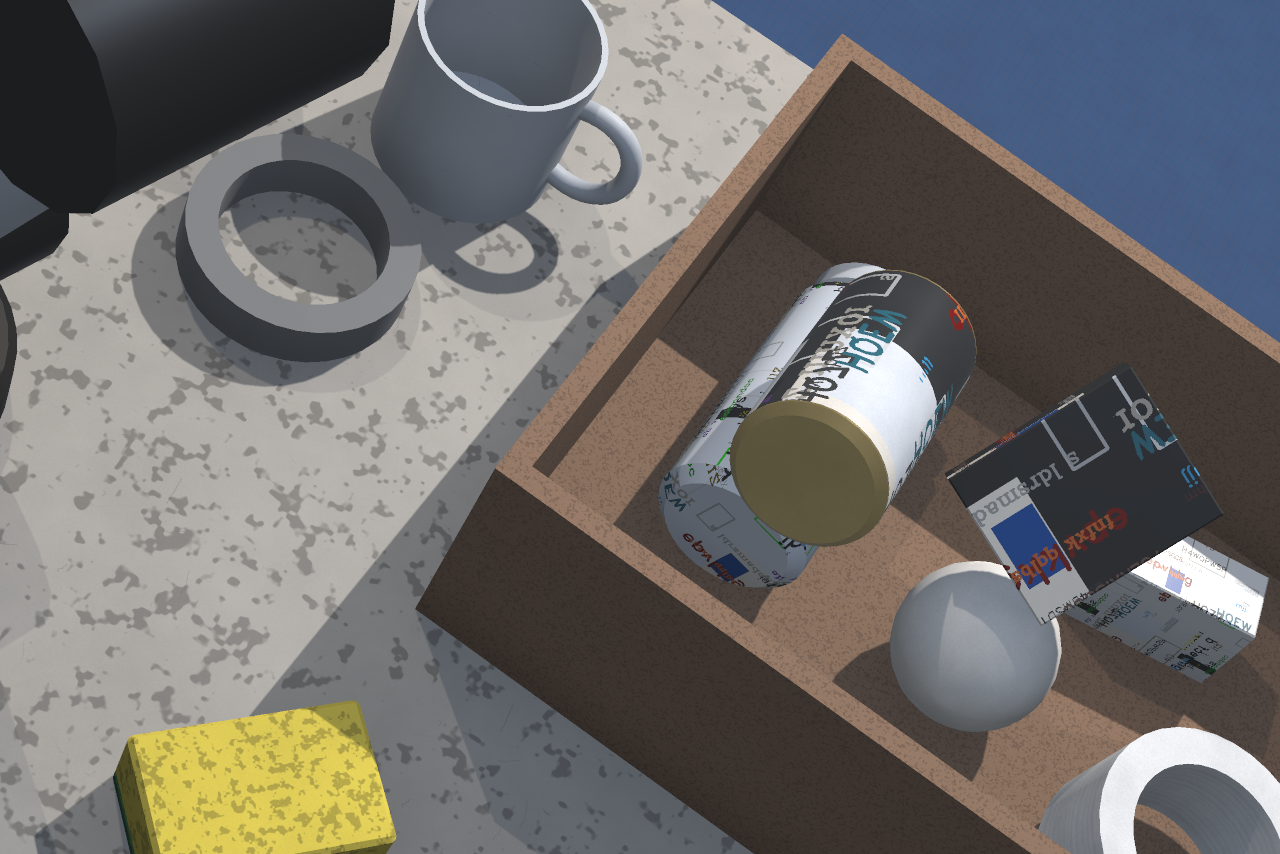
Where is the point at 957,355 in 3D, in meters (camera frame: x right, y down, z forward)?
(0.131, -0.029, 1.052)

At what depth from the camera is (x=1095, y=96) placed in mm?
2349

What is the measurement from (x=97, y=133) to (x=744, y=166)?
1.449 feet

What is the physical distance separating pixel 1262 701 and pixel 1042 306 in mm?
209

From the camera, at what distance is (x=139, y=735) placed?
3.134ft

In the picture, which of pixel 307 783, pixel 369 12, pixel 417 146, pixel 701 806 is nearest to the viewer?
pixel 369 12

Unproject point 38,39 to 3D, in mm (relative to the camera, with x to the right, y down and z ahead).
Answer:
(-162, -104, 687)

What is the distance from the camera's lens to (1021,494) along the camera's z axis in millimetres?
1043

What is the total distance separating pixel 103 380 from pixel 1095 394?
0.411m

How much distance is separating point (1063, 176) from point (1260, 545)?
3.641ft

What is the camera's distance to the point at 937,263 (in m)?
1.195

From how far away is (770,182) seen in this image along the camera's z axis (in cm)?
118.9

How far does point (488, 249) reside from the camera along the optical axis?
117.1 centimetres

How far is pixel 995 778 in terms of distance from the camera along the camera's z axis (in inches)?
43.75

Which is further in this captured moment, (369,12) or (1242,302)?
(1242,302)

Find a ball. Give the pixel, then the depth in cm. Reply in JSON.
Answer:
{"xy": [972, 648], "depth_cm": 106.2}

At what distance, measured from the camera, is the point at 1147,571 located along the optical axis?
113.4 centimetres

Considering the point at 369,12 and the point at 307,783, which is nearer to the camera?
the point at 369,12

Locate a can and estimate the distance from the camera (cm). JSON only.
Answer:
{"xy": [853, 409], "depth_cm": 98.2}
